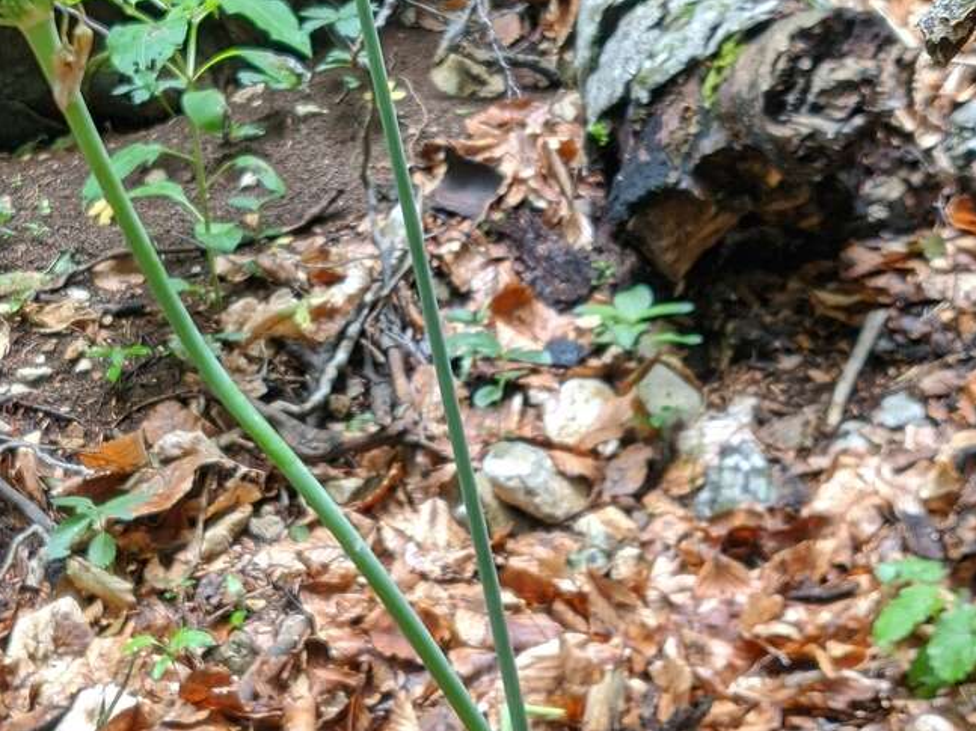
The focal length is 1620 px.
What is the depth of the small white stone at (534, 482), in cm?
314.3
